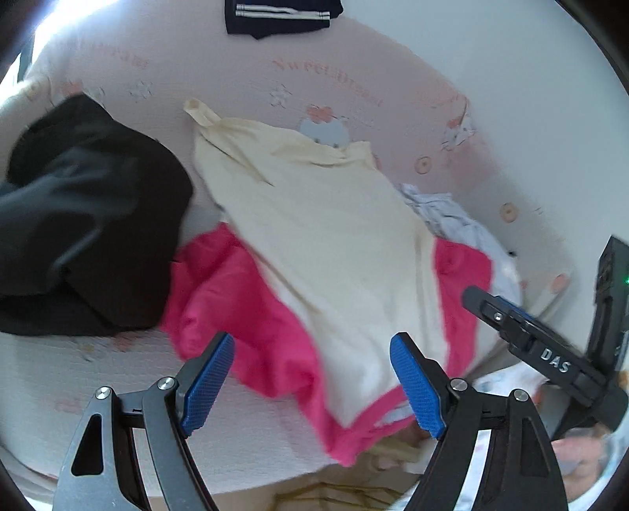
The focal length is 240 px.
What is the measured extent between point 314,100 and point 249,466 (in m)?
0.686

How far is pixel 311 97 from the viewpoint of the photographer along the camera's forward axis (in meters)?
0.488

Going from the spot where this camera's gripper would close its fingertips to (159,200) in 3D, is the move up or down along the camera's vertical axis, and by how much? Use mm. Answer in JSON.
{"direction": "up", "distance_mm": 102}

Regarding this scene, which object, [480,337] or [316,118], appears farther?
[316,118]

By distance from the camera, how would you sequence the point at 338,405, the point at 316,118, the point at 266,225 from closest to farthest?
the point at 338,405
the point at 266,225
the point at 316,118

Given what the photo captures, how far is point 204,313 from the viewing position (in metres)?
0.190

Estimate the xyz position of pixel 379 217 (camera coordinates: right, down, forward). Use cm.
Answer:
(14.0, -10.6, 49.3)

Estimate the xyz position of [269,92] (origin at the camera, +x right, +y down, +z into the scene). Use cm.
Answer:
(-9.7, -39.6, 43.8)

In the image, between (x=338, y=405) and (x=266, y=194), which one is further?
(x=266, y=194)

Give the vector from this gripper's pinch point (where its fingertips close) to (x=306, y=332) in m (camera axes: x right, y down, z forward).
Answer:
(-0.006, 0.035, 0.125)

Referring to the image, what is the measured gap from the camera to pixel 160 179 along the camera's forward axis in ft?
0.686

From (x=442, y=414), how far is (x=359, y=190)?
53.4cm

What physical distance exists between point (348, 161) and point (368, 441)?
0.610 metres

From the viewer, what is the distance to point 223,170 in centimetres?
39.8

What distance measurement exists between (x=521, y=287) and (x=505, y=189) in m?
0.306

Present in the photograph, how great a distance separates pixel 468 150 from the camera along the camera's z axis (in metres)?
0.637

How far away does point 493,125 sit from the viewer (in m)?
0.531

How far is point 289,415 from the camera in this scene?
0.214 m

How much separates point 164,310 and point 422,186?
0.863 m

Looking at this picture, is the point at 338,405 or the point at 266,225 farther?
the point at 266,225

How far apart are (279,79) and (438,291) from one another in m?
0.563

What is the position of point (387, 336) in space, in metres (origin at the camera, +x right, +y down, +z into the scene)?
(0.100, 0.093, 0.305)

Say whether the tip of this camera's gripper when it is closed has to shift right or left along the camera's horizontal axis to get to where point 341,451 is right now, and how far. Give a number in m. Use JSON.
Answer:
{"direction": "right", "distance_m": 0.030}

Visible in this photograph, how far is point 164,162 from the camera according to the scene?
0.224 meters

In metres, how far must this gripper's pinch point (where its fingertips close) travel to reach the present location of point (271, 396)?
0.139

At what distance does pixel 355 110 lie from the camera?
0.559 meters

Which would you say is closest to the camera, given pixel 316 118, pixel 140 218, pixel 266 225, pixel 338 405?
pixel 140 218
